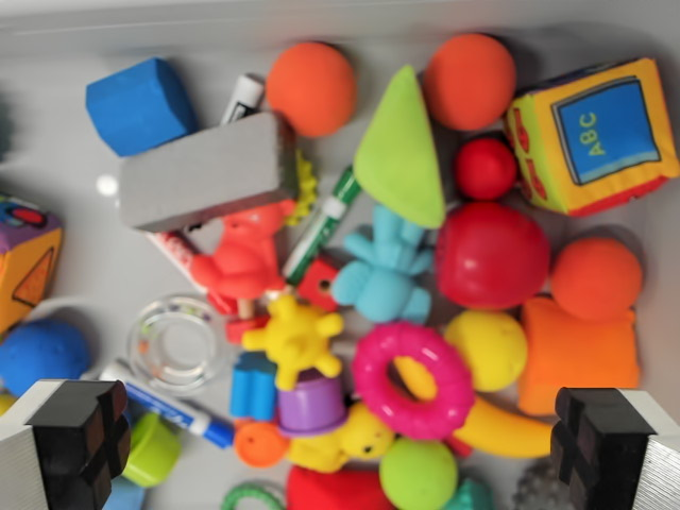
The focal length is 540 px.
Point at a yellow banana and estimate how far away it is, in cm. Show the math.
Location: (499, 427)
Edges: (497, 455), (513, 413)
Size in the image = √((513 - 497)² + (455 - 413)²) = 45 px
Actual size ≈ 3.6 cm
Distance = focal length × actual size / size in the image = 540 × 3.6 / 45 = 43.2 cm
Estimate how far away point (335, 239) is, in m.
0.417
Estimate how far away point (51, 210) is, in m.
0.417
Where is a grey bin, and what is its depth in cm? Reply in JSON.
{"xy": [64, 266], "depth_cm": 42.8}
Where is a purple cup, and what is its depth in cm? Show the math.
Location: (311, 404)
Edges: (279, 407), (343, 397)
Size in the image = √((343 - 279)² + (407 - 397)²) = 65 px
Actual size ≈ 5.0 cm
Distance = focal length × actual size / size in the image = 540 × 5.0 / 65 = 41.5 cm
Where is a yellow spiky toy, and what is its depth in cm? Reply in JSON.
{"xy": [295, 338], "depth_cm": 38.7}
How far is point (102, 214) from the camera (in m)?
0.416
